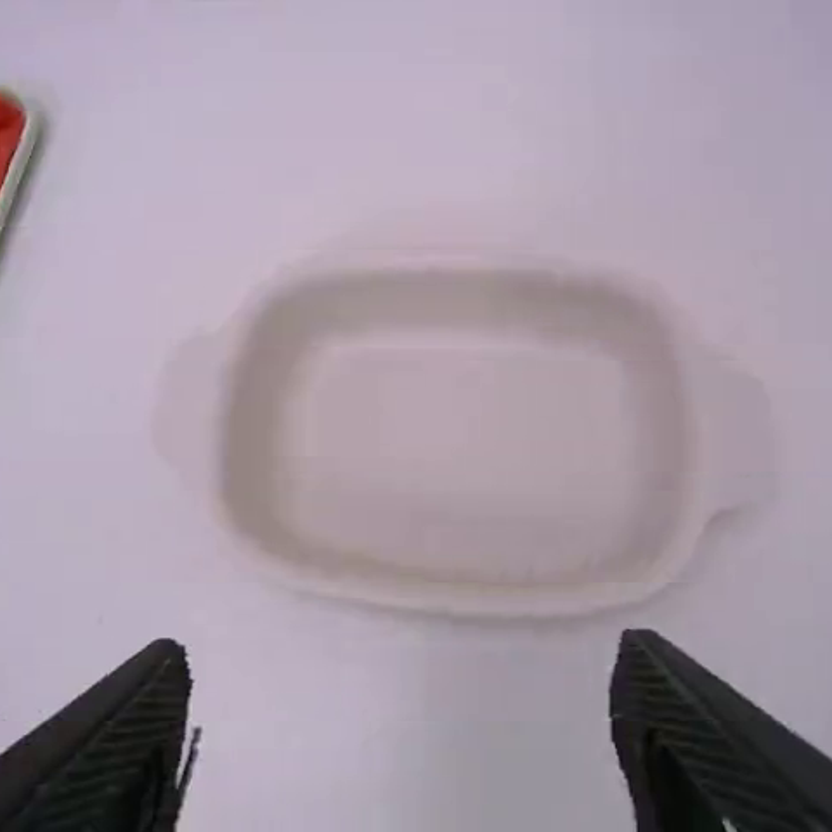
With the gripper as reference, the empty white dish at (x=458, y=434) sits to the right.
The fingertips would come level with the empty white dish at (x=458, y=434) after a forward move of 20.1 cm.
